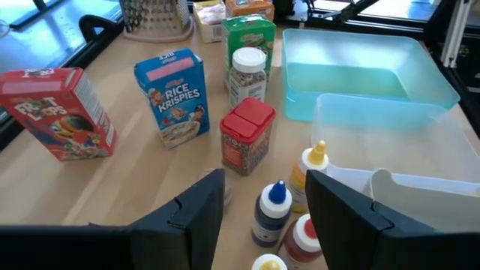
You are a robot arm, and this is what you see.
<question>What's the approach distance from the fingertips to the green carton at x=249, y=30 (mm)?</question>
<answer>290</answer>
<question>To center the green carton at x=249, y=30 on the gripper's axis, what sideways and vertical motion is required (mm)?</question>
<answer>1 left / 82 up</answer>
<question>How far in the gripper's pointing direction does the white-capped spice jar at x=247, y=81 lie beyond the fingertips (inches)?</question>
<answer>10</answer>
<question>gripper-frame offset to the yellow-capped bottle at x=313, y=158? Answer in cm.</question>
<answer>6 right / 4 down / 12 forward</answer>
